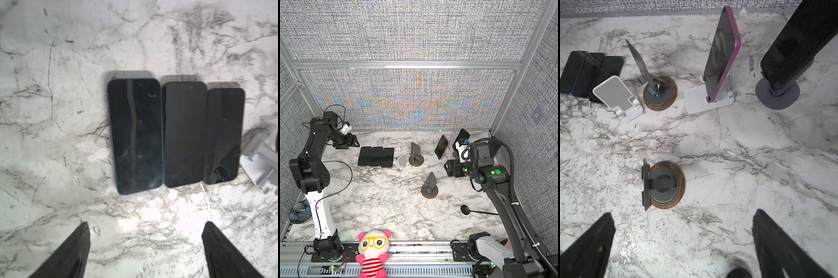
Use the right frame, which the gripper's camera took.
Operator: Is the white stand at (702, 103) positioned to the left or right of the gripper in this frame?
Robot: right
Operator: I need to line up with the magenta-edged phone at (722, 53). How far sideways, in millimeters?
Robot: right: 72 millimeters
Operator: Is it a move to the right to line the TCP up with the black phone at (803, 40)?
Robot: yes
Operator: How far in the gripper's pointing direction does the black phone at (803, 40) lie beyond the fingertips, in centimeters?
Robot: about 20.1 centimeters
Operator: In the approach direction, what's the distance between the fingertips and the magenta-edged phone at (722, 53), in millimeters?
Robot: about 205 millimeters
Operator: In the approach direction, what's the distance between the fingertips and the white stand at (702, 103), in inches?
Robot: about 11.8 inches
